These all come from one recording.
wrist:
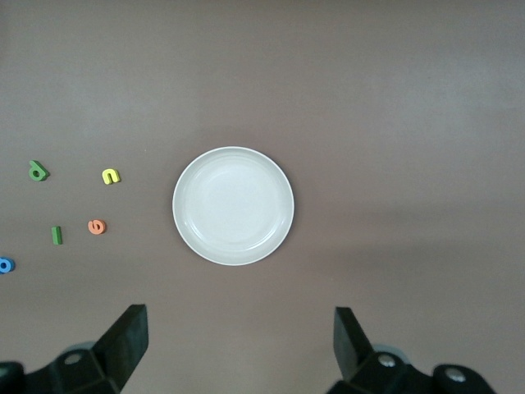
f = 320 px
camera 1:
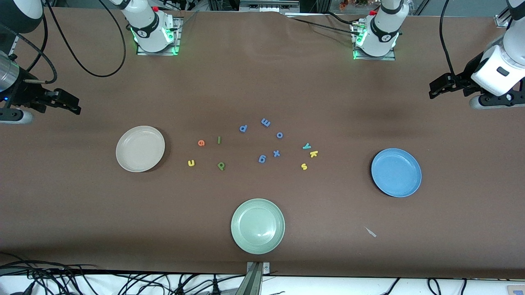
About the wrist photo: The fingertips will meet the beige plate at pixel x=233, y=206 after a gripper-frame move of 0.039 meters to the left, 0.002 meters up and 0.380 meters forward.
